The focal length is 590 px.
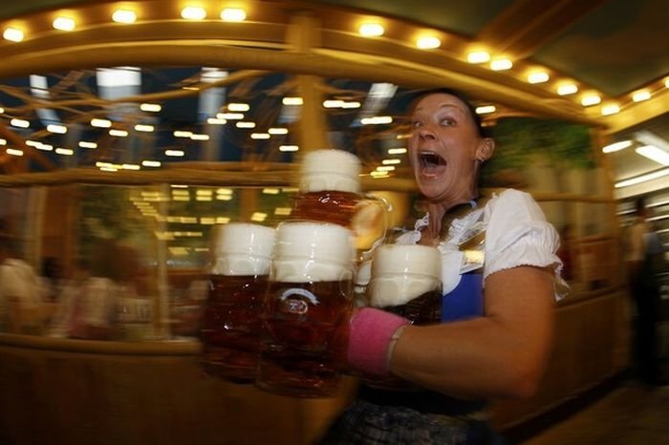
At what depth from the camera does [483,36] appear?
399 centimetres

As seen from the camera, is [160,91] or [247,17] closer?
[160,91]

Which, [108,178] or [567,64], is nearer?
[108,178]

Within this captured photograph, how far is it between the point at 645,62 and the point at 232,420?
3.90 metres

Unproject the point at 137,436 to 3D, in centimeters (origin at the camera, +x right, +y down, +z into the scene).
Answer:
(-67, 73, 201)

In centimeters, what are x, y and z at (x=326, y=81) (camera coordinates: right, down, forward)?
(-3, -48, 201)

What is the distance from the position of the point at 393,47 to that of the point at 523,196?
307 cm

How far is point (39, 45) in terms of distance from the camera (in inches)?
148

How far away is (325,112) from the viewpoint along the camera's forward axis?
208 centimetres

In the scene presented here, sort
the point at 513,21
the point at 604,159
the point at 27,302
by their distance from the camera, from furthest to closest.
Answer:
the point at 513,21 > the point at 604,159 > the point at 27,302

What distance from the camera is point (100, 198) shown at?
6.73ft

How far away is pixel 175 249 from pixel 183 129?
1.57ft

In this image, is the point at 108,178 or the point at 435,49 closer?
the point at 108,178

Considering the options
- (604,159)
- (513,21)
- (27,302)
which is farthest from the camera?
(513,21)

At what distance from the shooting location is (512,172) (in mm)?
2762

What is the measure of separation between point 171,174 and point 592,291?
2409mm

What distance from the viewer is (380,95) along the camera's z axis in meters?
2.29

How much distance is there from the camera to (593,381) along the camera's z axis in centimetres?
343

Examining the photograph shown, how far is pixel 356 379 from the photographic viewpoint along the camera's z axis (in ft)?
4.38

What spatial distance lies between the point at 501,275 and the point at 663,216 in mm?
7587

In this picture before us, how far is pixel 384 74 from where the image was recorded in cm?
198

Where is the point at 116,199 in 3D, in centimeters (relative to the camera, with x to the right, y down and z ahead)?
(-75, -8, 204)

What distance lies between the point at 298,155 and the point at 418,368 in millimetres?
1357
